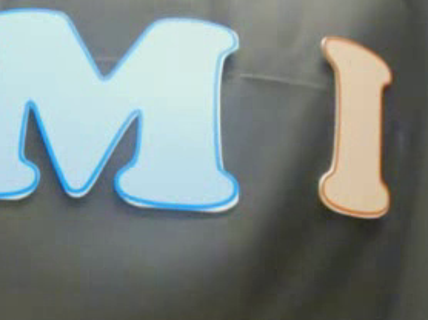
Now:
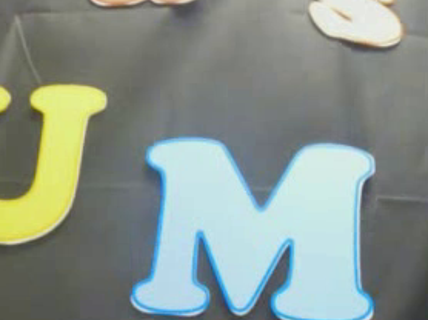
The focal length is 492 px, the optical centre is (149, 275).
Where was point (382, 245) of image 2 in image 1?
[247, 124]
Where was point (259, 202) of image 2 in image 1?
[103, 71]
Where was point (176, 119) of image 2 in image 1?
out of view
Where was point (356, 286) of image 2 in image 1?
[217, 165]
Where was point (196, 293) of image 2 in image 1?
[23, 171]
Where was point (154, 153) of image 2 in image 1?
out of view
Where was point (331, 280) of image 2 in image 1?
[188, 157]
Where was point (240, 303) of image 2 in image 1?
[77, 182]
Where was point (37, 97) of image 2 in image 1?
out of view
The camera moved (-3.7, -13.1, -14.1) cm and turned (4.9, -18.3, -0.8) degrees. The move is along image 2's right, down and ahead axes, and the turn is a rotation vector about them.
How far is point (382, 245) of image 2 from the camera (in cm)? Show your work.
Same point in image 1: (247, 124)
Lens distortion: too large to triangulate
Estimated depth ≈ 81.0 cm
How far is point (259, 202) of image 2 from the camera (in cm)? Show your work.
Same point in image 1: (103, 71)
Lens distortion: too large to triangulate
Estimated depth ≈ 84.1 cm
